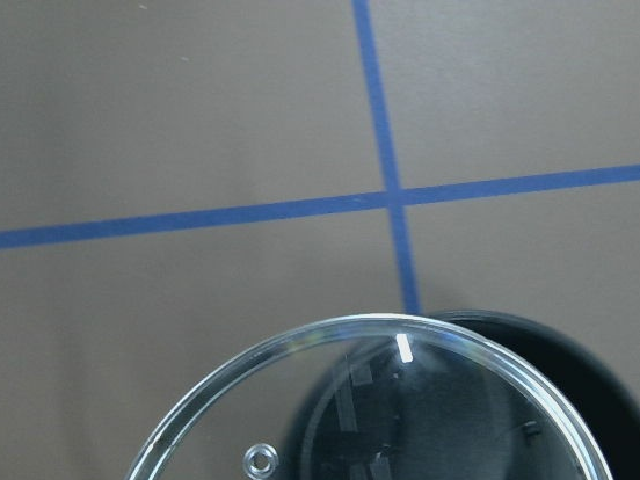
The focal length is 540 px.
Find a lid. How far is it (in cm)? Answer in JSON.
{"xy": [358, 435], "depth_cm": 23.3}
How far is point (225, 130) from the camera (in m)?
0.320
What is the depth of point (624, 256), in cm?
33.1
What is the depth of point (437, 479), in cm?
22.9
